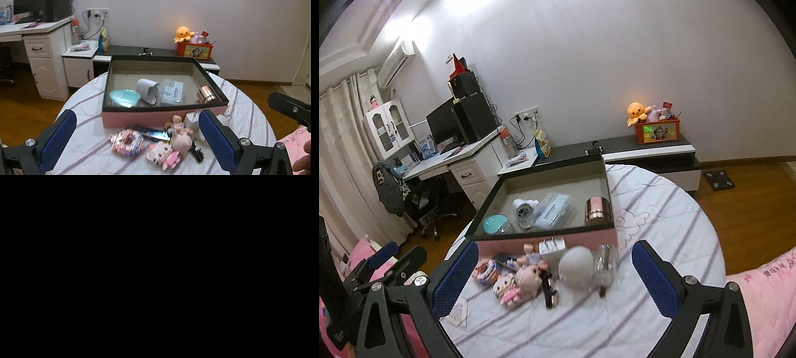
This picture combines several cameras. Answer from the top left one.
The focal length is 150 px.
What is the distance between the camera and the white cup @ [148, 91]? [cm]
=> 33.9 cm.
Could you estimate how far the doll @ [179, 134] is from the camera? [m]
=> 0.238 m.
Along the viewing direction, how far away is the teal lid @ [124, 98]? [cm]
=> 31.4 cm.
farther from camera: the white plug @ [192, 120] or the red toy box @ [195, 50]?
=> The red toy box.
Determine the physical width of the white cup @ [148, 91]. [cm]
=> 5.5 cm.
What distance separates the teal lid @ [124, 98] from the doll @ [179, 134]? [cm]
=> 13.9 cm.
